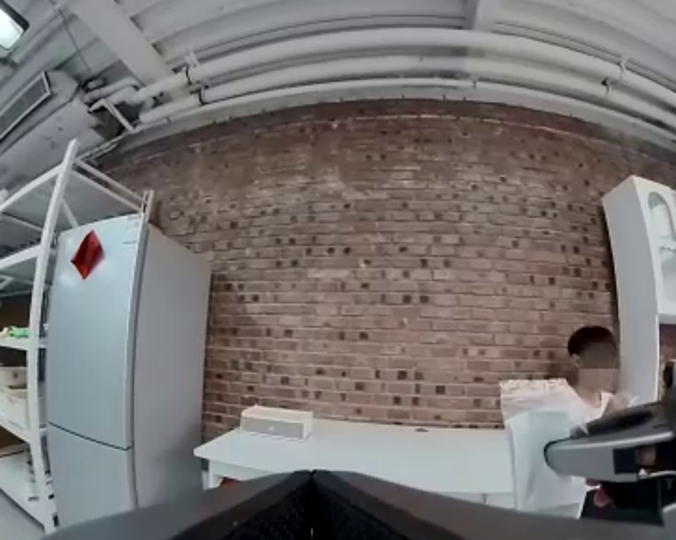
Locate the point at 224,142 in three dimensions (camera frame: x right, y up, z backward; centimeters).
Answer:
(-71.7, 86.1, -173.9)

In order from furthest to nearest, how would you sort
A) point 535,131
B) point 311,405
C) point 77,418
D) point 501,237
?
point 535,131, point 501,237, point 311,405, point 77,418

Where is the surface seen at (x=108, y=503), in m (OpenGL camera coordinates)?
(-0.850, -0.818, -0.594)

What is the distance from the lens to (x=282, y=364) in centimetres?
128.7

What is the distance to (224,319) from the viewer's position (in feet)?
4.555

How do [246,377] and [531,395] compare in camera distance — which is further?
[246,377]

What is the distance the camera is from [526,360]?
3.822ft

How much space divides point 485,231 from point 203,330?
1499 mm

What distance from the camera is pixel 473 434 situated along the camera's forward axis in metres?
1.019

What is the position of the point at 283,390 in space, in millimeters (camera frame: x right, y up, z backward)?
(-261, -578, -1248)

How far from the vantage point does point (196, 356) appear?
3.948 feet

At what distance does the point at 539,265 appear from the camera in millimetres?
1288

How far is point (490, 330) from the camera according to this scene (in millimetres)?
1226

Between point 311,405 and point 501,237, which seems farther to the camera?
point 501,237

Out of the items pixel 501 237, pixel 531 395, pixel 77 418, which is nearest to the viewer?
pixel 531 395

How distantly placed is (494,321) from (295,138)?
1480mm

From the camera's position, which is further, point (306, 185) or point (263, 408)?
point (306, 185)

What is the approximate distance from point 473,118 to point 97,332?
2152 mm

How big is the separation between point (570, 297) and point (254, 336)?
1.634m

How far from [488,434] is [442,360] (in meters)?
0.398

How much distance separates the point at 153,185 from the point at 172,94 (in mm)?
630

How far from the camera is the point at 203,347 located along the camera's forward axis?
1276 millimetres

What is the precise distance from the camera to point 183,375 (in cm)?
108.2
